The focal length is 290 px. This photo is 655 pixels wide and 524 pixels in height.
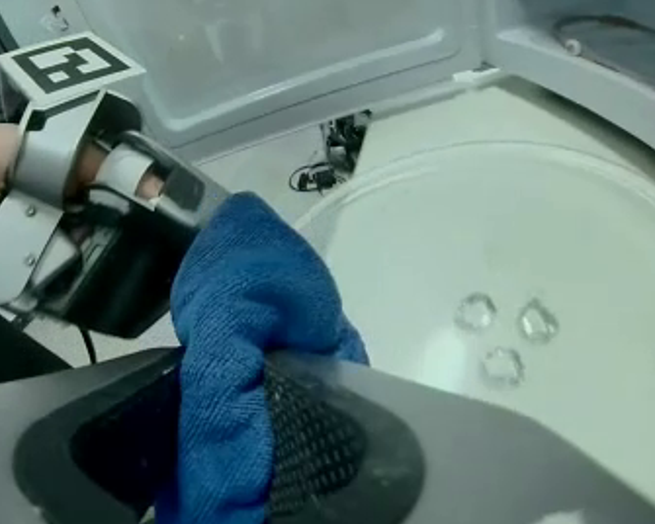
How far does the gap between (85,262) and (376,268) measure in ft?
0.508

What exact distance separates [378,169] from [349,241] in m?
0.068

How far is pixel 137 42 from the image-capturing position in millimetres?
158

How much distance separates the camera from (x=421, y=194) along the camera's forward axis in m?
0.198

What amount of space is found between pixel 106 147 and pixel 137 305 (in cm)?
8.7

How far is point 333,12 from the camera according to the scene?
0.624 ft

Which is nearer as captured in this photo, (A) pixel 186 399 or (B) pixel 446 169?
(A) pixel 186 399

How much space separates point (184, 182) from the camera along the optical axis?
0.121 m

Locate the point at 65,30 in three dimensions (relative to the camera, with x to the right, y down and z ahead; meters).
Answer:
(-0.195, -0.181, 0.122)

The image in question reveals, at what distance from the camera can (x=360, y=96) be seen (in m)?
0.245

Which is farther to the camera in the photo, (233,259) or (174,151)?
(174,151)

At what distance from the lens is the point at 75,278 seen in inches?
4.31

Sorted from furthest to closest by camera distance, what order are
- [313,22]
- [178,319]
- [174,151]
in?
[174,151] → [313,22] → [178,319]

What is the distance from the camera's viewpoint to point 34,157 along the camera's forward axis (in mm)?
73

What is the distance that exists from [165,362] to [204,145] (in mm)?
217

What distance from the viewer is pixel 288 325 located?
0.108 meters

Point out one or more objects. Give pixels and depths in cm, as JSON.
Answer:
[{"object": "blue cloth", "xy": [229, 360], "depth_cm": 9.2}]

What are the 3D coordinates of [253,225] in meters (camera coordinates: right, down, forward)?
(-0.029, -0.014, 0.113)
